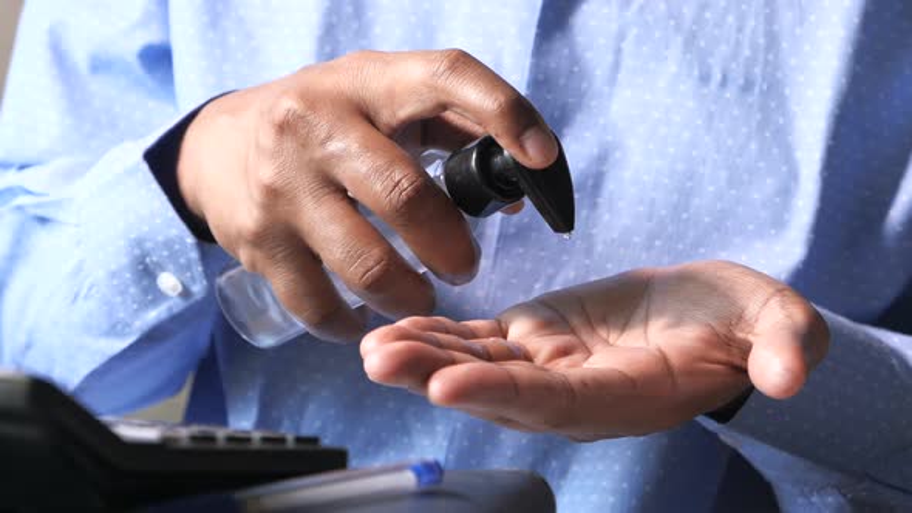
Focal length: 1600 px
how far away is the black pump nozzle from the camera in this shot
572 millimeters
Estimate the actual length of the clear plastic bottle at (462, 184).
134 millimeters
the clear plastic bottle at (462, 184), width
40 millimeters
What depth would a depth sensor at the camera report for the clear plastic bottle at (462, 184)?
580 millimeters
